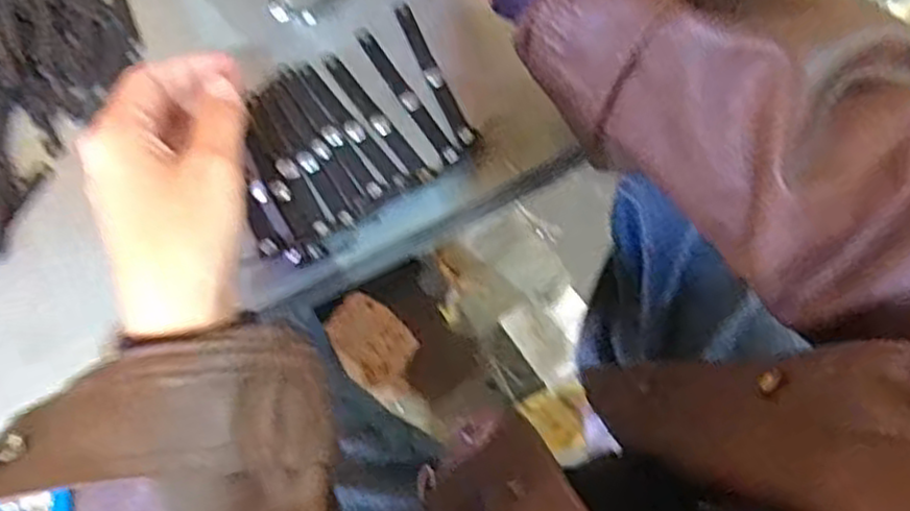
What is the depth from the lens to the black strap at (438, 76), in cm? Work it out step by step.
Opposite edges: (397, 7), (472, 146)
Real size across the line of sight ≈ 8.2 cm
Apparent size = √((472 − 397)² + (146 − 7)²) = 158 px
Focal length ≈ 770 px
Depth = focal length × real size / apparent size = 770 × 8.2 / 158 = 40.0 cm
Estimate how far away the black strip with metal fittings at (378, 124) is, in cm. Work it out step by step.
Opposite edges: (326, 59), (426, 179)
Real size across the line of sight ≈ 7.9 cm
Apparent size = √((426 − 326)² + (179 − 59)²) = 156 px
Depth = focal length × real size / apparent size = 770 × 7.9 / 156 = 39.0 cm
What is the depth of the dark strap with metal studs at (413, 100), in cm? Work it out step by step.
Opposite edges: (359, 34), (454, 161)
Real size across the line of sight ≈ 8.1 cm
Apparent size = √((454 − 359)² + (161 − 34)²) = 159 px
Depth = focal length × real size / apparent size = 770 × 8.1 / 159 = 39.2 cm
